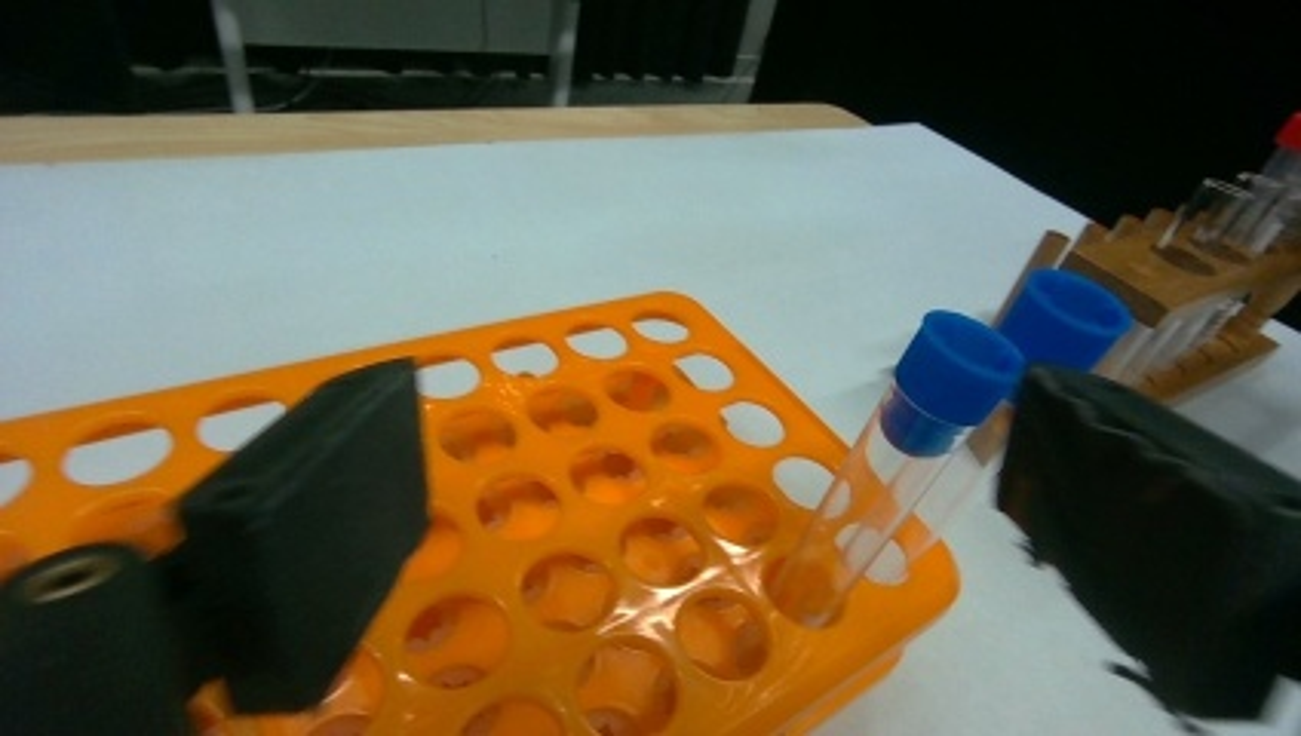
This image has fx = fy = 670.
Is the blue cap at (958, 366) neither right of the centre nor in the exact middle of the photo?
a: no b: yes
a
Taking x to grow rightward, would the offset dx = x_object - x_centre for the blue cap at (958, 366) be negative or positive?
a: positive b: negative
a
